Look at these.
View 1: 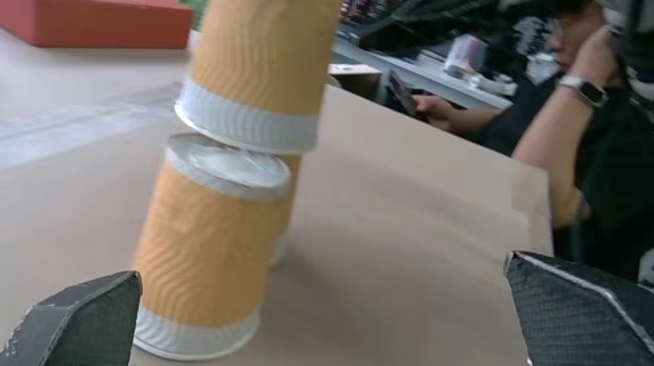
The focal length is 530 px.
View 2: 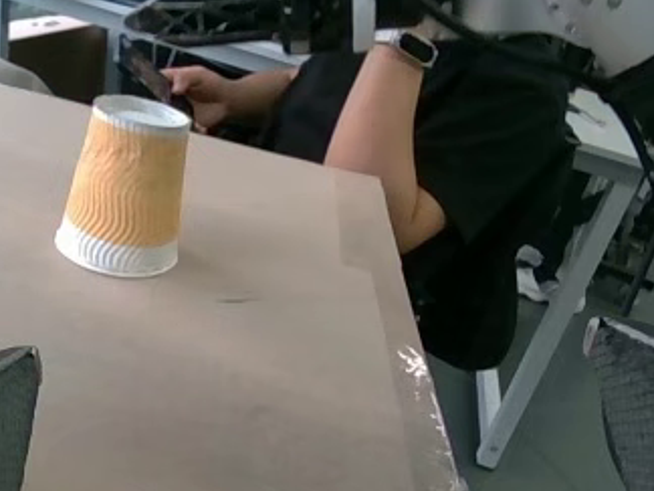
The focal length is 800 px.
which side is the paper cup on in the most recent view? left
